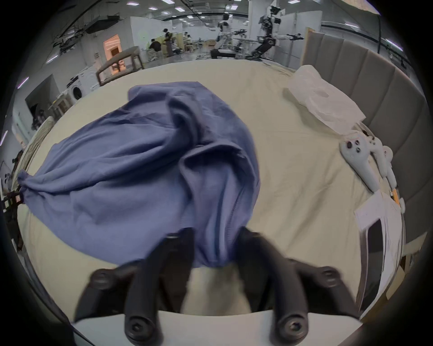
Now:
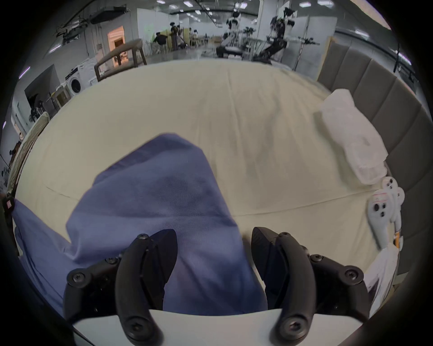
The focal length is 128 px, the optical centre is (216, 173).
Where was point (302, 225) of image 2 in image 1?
[261, 141]
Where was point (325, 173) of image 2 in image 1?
[285, 118]
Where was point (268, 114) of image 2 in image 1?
[239, 89]
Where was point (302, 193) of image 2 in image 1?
[261, 125]
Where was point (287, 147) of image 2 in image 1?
[250, 104]
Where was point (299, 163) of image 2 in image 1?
[260, 111]
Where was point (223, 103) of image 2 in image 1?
[206, 86]
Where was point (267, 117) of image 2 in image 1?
[238, 90]
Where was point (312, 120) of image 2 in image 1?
[280, 91]
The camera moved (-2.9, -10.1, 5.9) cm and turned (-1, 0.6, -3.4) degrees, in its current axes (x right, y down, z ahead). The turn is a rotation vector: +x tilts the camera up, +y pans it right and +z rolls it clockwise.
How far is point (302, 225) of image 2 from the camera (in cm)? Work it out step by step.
In image 1: (261, 141)
Lens distortion: too large to triangulate
Depth ≈ 11.1 cm
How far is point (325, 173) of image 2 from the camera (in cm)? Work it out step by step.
In image 1: (285, 118)
Lens distortion: too large to triangulate
Depth ≈ 14.8 cm
